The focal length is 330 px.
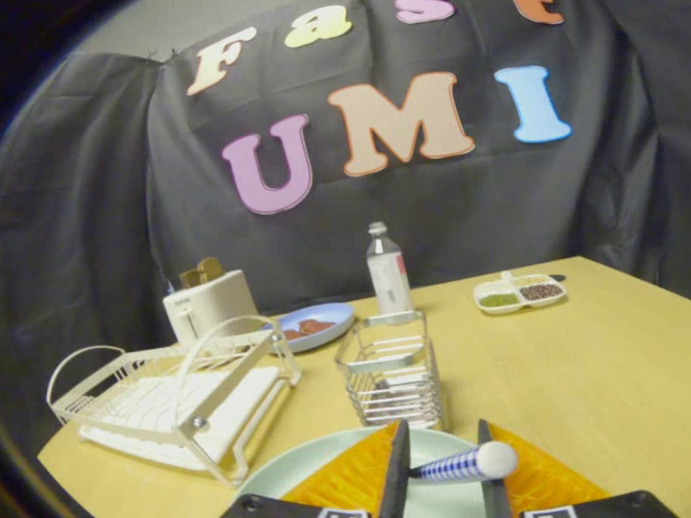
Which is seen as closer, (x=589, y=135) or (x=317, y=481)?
(x=317, y=481)

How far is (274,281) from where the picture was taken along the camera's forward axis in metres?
0.982

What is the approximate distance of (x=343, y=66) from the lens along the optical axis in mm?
814

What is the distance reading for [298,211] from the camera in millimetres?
922

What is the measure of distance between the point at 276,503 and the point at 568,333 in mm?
405

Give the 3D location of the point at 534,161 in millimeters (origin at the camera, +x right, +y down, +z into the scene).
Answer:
(468, -316, 720)

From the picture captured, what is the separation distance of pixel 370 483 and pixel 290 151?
3.075ft

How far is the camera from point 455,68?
0.741 meters

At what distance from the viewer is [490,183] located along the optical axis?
2.528 feet

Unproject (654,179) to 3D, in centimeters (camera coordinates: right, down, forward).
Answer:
(83.3, -31.6, 59.0)

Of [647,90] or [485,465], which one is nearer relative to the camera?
[485,465]

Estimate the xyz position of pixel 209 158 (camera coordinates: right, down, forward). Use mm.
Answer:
(-471, -378, 958)

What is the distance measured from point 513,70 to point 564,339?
85.5 centimetres

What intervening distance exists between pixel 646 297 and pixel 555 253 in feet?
1.311

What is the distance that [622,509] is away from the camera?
33mm

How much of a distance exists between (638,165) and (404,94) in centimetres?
70.8

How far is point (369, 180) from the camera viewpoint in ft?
2.818

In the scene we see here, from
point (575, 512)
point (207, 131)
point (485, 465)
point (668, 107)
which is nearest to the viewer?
point (575, 512)

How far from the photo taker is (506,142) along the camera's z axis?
2.427 ft

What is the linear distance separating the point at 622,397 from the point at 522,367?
126 millimetres

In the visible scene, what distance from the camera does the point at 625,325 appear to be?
11.40 inches

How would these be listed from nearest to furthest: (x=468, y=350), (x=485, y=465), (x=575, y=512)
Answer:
1. (x=575, y=512)
2. (x=485, y=465)
3. (x=468, y=350)

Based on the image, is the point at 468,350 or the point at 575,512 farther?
the point at 468,350
